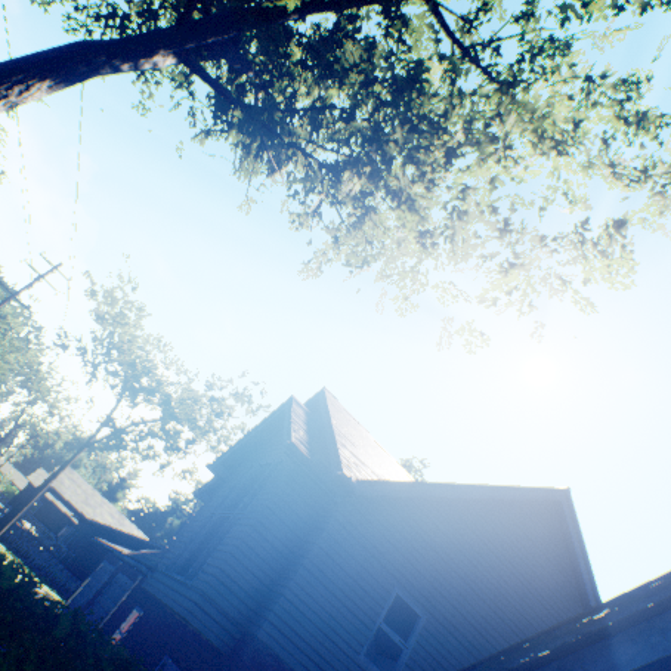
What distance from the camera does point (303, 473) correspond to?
33.8ft

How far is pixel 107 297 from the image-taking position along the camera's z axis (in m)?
30.9

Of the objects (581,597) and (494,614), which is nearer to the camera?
(494,614)

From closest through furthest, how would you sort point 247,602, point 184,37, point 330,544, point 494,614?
point 184,37, point 247,602, point 330,544, point 494,614

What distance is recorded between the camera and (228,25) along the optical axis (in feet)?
24.0

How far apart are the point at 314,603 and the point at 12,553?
1122 inches

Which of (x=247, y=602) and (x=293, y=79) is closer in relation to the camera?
(x=247, y=602)

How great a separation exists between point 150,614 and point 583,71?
1793cm

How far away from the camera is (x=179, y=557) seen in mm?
11270

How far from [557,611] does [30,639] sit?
12.7 meters

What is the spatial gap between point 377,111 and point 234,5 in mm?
6483

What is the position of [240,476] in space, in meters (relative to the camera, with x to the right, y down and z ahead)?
(-2.70, 3.96, 12.73)

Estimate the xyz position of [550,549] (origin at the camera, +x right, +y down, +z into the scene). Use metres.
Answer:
(5.65, 5.75, 12.94)

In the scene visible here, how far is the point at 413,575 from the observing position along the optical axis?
10.4 meters

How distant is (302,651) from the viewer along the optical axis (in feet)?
28.0

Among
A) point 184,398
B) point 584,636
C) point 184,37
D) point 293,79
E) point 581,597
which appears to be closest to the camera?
point 584,636

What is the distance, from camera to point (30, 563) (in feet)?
88.8

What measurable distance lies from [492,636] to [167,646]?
24.8 ft

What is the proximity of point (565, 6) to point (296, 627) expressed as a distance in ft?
32.2

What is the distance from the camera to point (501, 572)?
38.6 ft

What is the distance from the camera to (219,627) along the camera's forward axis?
837 centimetres

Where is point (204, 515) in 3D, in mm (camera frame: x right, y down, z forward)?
(-3583, 4896, 12250)

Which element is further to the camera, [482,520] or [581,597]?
[581,597]
